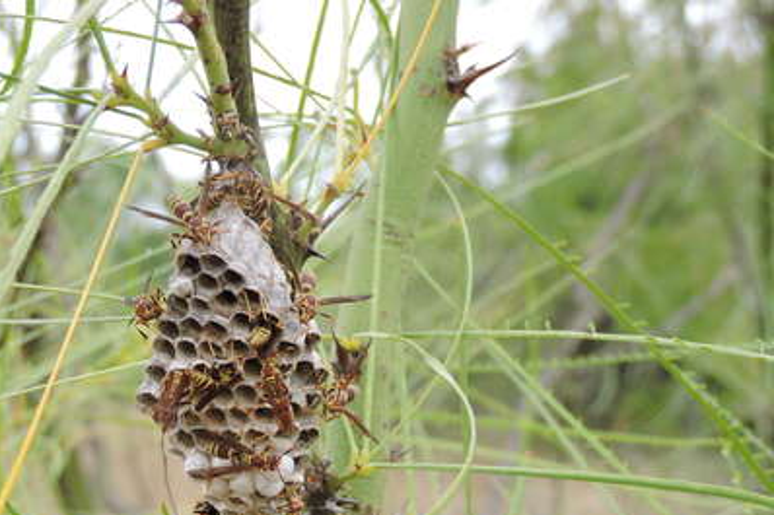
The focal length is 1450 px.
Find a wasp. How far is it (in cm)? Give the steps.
Location: (345, 381)
Endpoints: (345, 416), (349, 339)
Span in the image = sqrt((349 - 345)^2 + (416 - 339)^2) = 77 px
Actual span ≈ 1.8 cm
Distance = focal length * actual span / span in the image = 1450 * 1.8 / 77 = 33.9 cm
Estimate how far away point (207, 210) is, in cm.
31.3
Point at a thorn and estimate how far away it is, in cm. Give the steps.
Location: (469, 74)
Endpoints: (448, 78), (516, 53)
Span in the image = sqrt((516 - 448)^2 + (78 - 53)^2) = 72 px
Actual span ≈ 1.8 cm
Distance = focal length * actual span / span in the image = 1450 * 1.8 / 72 = 36.2 cm
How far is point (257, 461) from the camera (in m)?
0.312
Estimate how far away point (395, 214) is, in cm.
37.0
